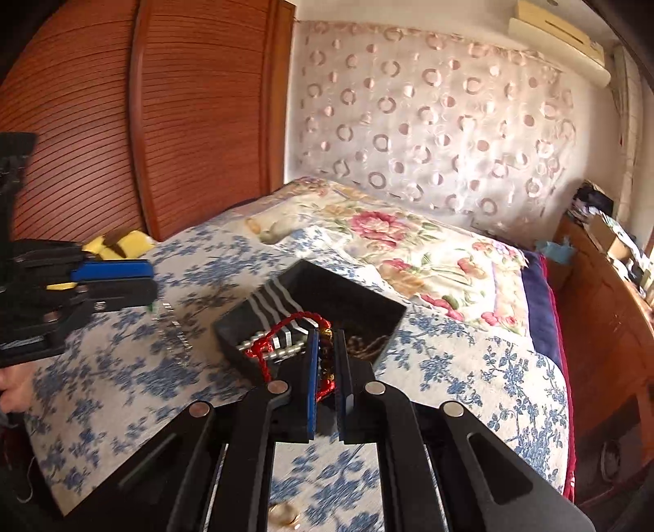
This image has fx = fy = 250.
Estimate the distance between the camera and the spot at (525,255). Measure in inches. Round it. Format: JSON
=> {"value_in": 40}
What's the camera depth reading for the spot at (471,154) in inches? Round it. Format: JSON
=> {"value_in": 59}
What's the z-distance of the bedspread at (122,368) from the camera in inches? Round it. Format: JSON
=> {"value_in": 8}
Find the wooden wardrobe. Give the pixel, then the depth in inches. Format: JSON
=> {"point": [143, 135], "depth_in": 23}
